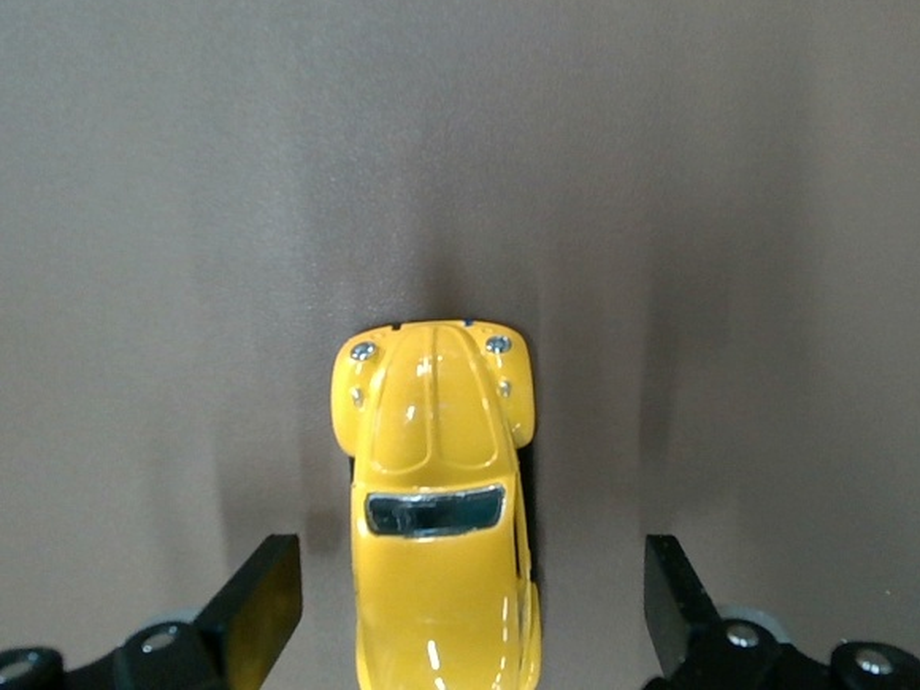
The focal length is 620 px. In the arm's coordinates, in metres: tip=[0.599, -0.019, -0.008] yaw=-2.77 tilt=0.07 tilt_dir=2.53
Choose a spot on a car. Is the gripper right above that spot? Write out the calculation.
Car: at (437, 500)
Spot straight below the gripper: (473, 548)
Gap right in the picture ≈ -0.007 m
Gap up in the picture ≈ 0.027 m
Picture right, in the arm's axes = (cos(yaw), sin(yaw)) = (cos(-2.77), sin(-2.77)) = (-0.932, -0.363)
Picture up, in the arm's axes = (-sin(yaw), cos(yaw)) = (0.363, -0.932)
Move = gap right × picture right + gap up × picture up = -0.007 × (-0.932, -0.363) + 0.027 × (0.363, -0.932) = (0.016, -0.023) m
New position = tip + move = (0.599, -0.019) + (0.016, -0.023) = (0.615, -0.042) m
Distance to move = √(0.016² + (-0.023)²) = 0.028 m
Lined up (within 0.02 m)? 0.028 ≥ 0.02, so no
